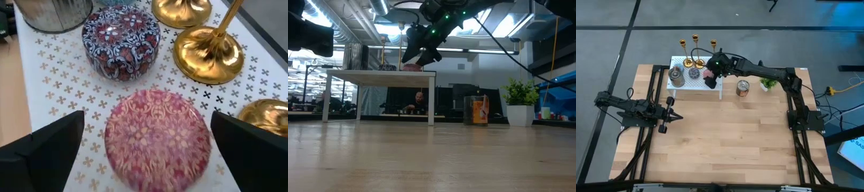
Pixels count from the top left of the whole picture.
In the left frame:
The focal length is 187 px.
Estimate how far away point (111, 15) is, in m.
0.148
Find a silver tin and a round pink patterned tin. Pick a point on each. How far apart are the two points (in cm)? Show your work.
Silver tin: at (55, 6), depth ≈ 17.0 cm
Round pink patterned tin: at (159, 137), depth ≈ 9.3 cm
Offset in the image plane ≈ 13.0 cm
Depth offset = 17.0 − 9.3 = 7.7 cm
Straight-line distance = √(offset in the image plane² + depth offset²) = √(13.0² + 7.7²) = 15.1 cm
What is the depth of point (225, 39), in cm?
16.9
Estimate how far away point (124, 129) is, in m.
0.096
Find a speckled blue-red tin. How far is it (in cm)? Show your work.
Location: (121, 40)
Edges: (82, 38), (158, 47)
Apparent size = √((158 − 82)² + (47 − 38)²) = 77 px
Actual size ≈ 5.8 cm
Distance from the camera = focal length × actual size / apparent size = 187 × 5.8 / 77 = 14.1 cm
